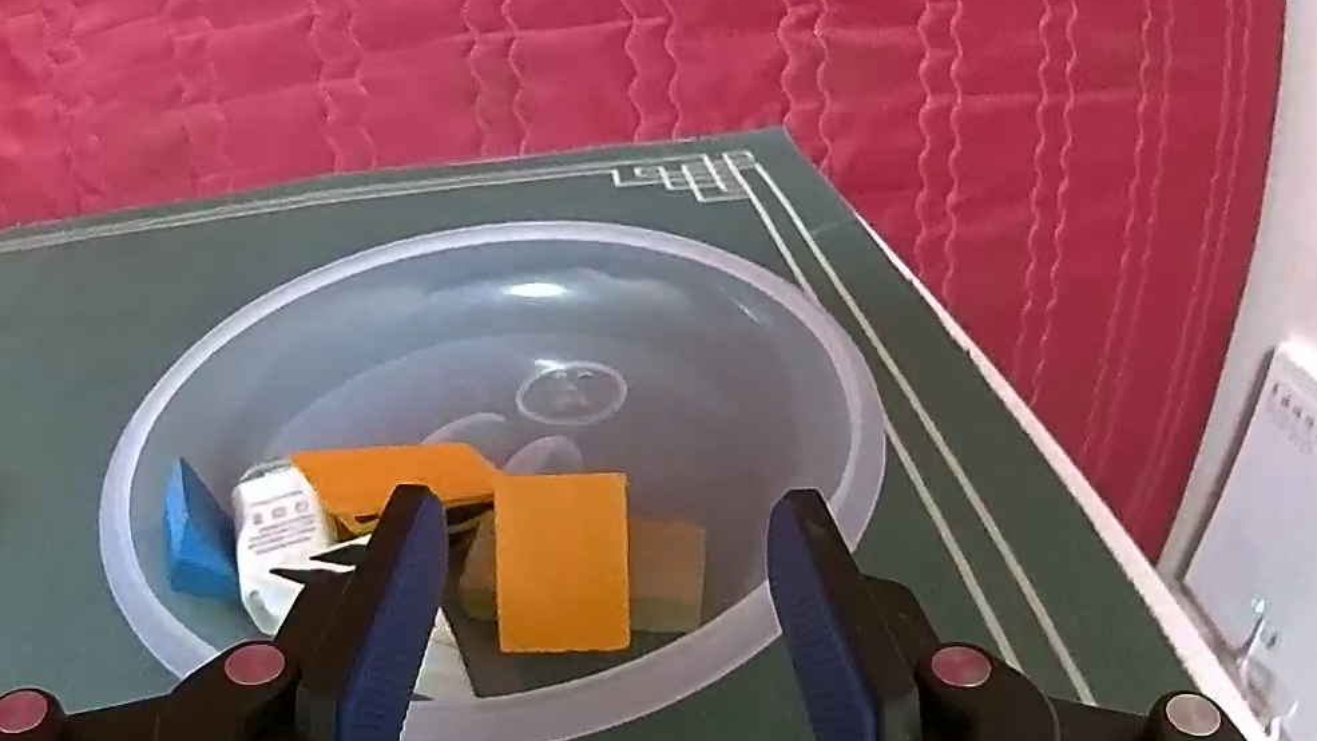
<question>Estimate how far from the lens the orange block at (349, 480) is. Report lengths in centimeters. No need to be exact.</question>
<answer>Approximately 20 centimeters</answer>
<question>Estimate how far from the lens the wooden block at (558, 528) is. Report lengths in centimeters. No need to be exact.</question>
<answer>Approximately 18 centimeters</answer>
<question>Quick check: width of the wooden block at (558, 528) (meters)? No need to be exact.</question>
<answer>Approximately 0.03 meters</answer>
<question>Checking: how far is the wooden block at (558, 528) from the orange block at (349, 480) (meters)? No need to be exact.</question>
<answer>Approximately 0.06 meters</answer>
